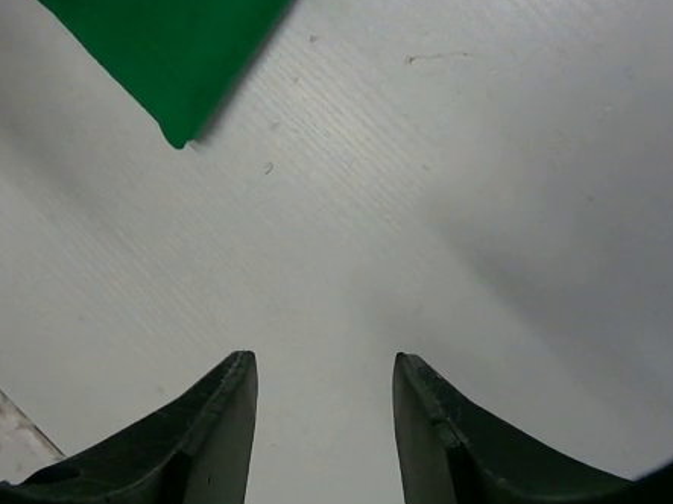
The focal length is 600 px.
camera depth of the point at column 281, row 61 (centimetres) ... 21.9
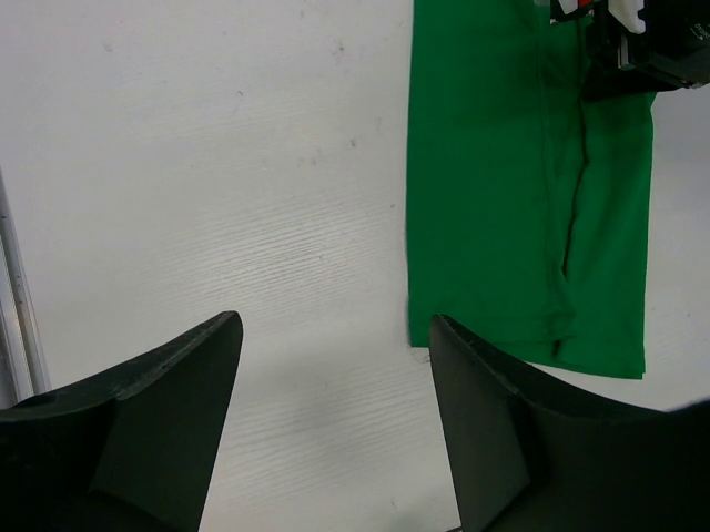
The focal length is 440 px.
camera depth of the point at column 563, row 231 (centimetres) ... 37.4
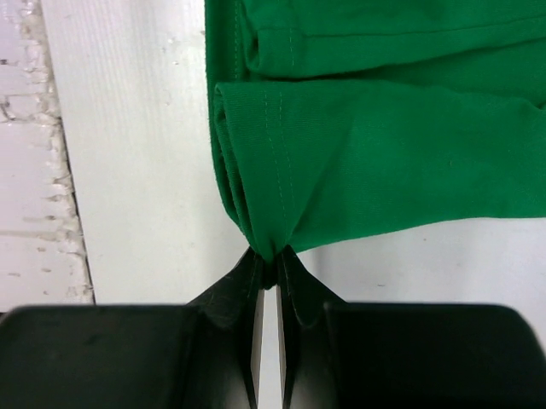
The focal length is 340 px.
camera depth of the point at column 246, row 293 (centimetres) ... 9.1
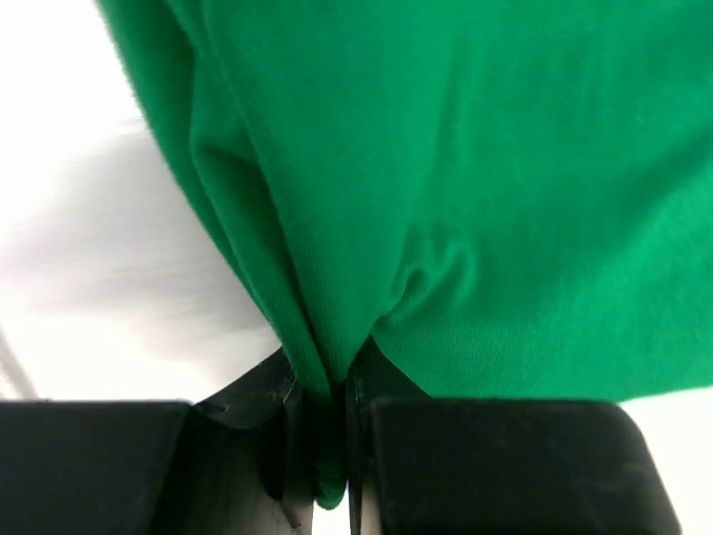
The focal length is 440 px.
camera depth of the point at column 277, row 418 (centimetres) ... 7.3
